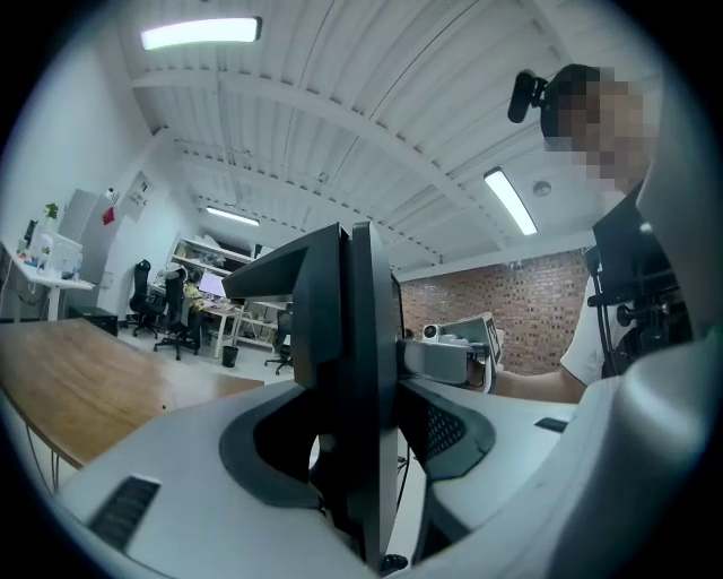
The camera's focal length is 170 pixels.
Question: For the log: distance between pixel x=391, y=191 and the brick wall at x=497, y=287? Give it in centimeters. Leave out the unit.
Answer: 220

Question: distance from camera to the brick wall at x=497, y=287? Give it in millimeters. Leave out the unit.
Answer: 2286

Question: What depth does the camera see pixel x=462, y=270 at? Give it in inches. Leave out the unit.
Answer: 118

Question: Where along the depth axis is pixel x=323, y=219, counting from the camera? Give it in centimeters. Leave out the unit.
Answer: 317

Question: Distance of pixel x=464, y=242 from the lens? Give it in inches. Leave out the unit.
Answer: 111

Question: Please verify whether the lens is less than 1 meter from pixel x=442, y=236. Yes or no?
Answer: No

